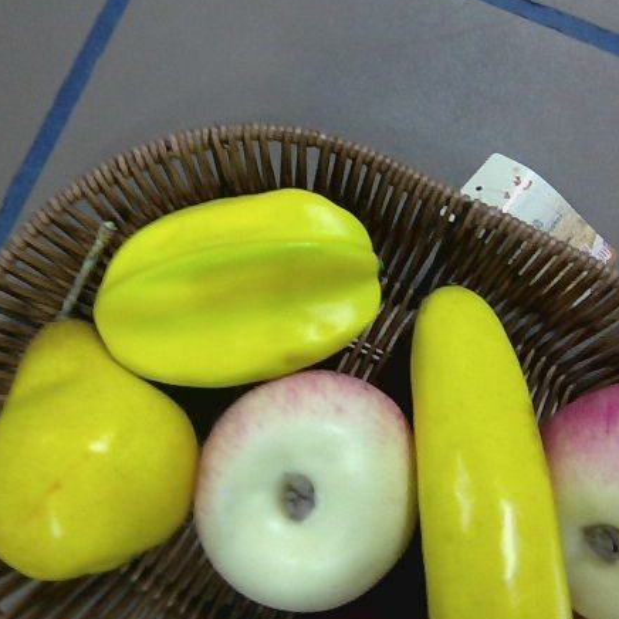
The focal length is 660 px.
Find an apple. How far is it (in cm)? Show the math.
Position in the image: (305, 487)
Edges: (305, 371), (305, 611)
Apparent size = 611 - 371 = 240 px
Physical size ≈ 7.4 cm
Distance from the camera = focal length * physical size / apparent size = 660 * 7.4 / 240 = 20.4 cm
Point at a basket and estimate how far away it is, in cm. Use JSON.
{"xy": [587, 331], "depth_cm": 26.2}
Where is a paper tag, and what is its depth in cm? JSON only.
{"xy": [504, 185], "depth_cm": 28.9}
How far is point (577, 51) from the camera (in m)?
0.302
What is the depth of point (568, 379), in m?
0.277
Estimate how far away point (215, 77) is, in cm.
29.9
